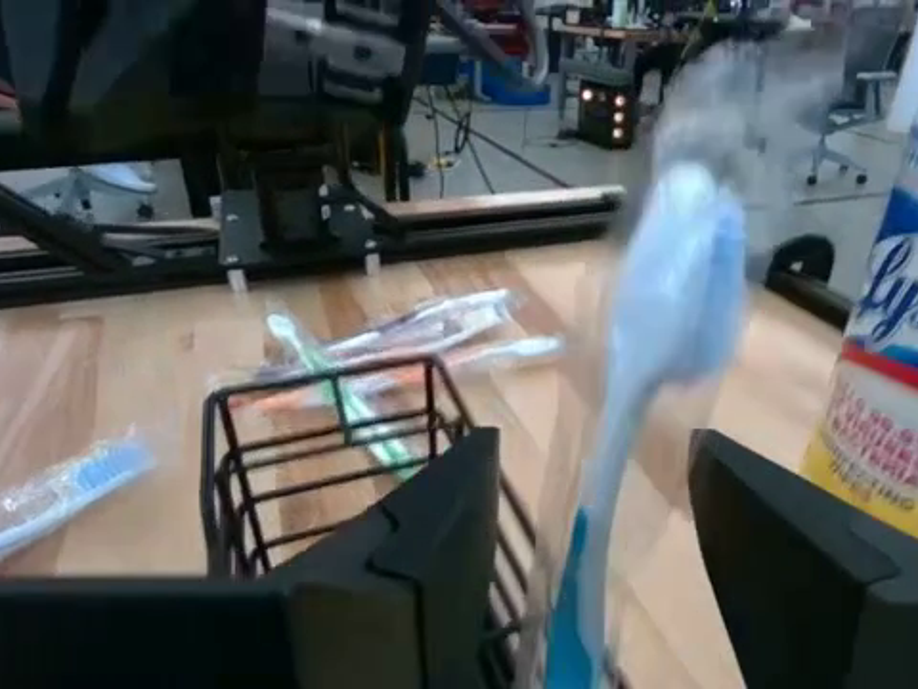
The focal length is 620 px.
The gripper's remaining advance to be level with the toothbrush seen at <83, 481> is 13 cm.
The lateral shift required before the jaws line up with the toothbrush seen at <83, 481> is 21 cm to the left.
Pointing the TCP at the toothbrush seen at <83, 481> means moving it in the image down.
